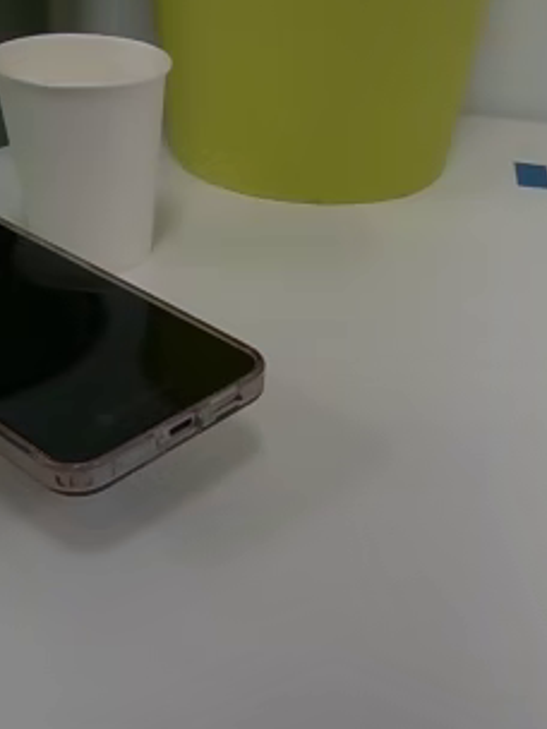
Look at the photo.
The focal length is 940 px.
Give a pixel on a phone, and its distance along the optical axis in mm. 22,336, 293 mm
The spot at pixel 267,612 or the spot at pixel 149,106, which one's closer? spot at pixel 267,612
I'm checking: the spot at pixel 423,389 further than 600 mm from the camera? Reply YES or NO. NO
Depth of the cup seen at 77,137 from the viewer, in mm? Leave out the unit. 375
